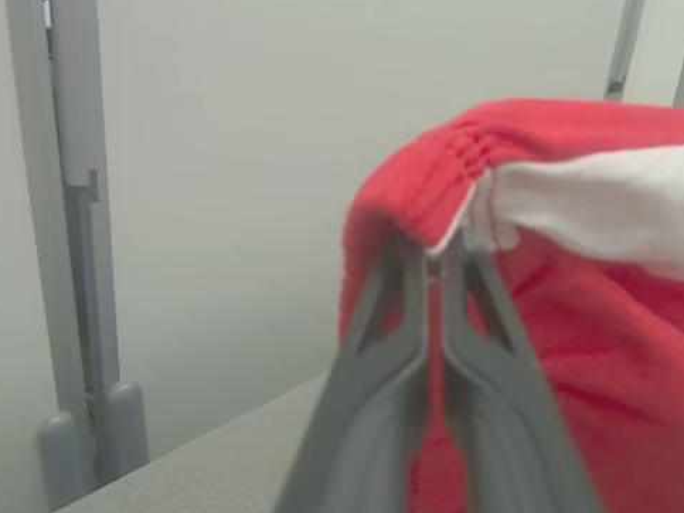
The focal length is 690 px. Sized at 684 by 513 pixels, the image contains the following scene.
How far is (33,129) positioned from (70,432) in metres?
0.33

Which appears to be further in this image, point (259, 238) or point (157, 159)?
point (259, 238)

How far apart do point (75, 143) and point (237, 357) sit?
36.3cm

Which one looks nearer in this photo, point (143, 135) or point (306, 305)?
point (143, 135)

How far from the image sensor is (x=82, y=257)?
2.407 ft

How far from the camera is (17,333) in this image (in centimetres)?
71.8

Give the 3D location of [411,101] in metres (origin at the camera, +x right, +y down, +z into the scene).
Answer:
(0.099, -0.222, 0.978)

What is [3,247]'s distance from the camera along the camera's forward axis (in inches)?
26.64

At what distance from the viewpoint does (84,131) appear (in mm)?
685

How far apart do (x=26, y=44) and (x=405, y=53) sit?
48.5 centimetres

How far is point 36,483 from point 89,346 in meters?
0.15

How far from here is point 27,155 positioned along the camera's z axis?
66.0 centimetres

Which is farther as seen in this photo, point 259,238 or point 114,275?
point 259,238

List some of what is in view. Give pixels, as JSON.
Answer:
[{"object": "garment", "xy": [671, 306]}]

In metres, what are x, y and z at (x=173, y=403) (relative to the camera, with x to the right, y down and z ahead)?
(-0.198, 0.174, 0.890)

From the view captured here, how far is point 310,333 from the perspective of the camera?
39.88 inches

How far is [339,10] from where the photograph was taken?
2.731 feet

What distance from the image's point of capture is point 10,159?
652 millimetres
